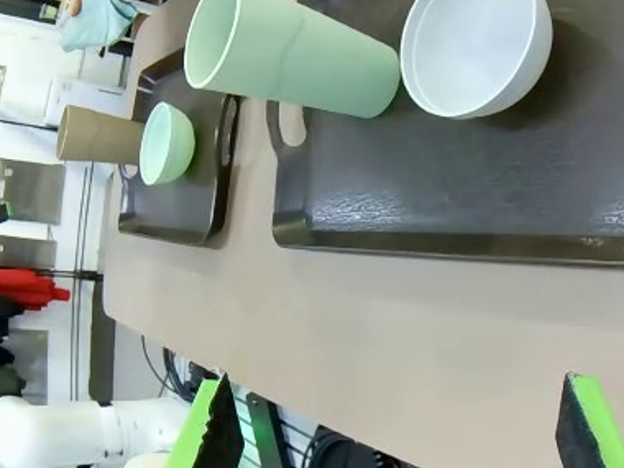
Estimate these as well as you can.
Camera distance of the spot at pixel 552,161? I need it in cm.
35.7 cm
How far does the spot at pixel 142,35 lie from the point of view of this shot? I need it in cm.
113.7 cm
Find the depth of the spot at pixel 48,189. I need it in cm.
380.0 cm
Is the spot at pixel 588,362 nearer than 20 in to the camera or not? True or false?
true
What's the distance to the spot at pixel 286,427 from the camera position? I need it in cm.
85.4 cm
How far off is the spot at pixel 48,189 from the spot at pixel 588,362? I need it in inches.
157.7 in
